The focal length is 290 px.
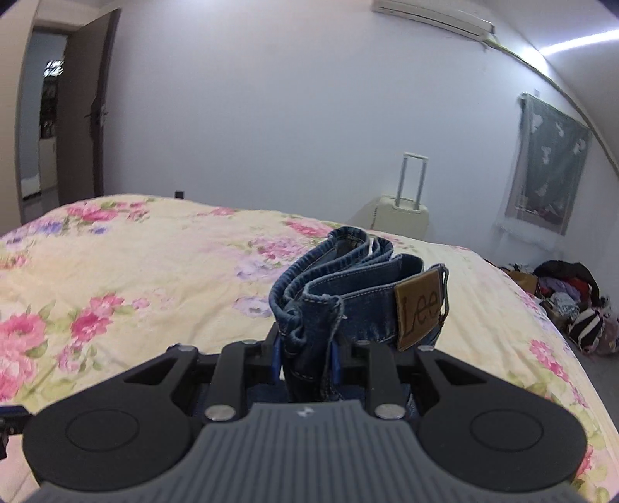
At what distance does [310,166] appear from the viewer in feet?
6.247

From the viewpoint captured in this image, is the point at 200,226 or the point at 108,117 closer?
the point at 200,226

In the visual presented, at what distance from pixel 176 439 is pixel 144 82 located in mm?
2574

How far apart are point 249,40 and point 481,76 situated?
5.628 ft

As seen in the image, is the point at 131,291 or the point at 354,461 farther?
the point at 131,291

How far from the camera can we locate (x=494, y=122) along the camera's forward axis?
163.0 centimetres

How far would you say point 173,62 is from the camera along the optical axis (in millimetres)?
1668

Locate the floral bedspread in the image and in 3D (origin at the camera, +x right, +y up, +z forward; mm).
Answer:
(135,271), at (-357, -23, 530)

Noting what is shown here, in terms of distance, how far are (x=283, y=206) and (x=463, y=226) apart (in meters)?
1.363

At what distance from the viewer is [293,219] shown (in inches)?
36.91

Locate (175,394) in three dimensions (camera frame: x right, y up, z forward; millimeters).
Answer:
(-34, -35, 63)

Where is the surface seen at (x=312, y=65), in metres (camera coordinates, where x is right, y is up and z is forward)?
(0.045, 1.315, 1.638)

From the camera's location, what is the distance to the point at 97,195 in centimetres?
187.4

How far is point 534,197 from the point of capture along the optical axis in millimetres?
1808

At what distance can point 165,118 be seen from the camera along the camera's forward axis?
6.056 ft

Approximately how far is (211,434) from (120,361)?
14.94 inches

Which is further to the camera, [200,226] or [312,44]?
[312,44]

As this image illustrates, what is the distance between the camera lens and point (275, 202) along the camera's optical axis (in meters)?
2.025

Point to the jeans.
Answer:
(348, 293)
